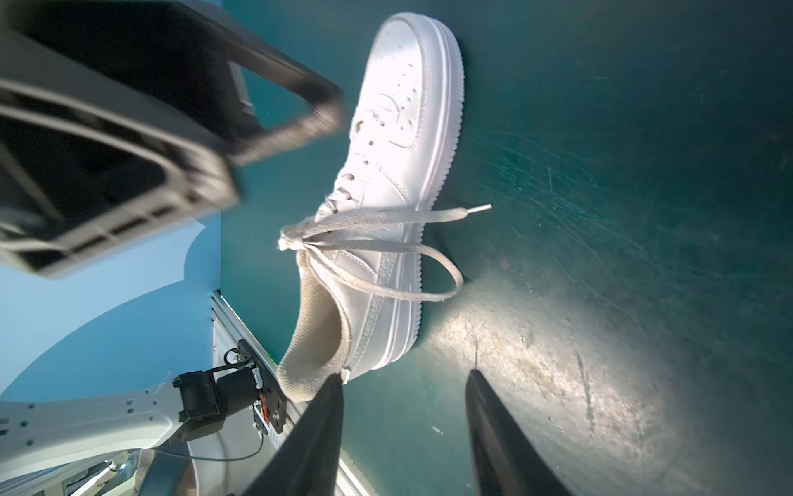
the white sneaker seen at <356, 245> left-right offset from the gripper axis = 0.026 m left
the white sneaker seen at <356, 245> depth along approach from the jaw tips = 0.103 m
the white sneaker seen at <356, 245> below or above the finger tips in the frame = above
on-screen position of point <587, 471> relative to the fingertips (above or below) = below
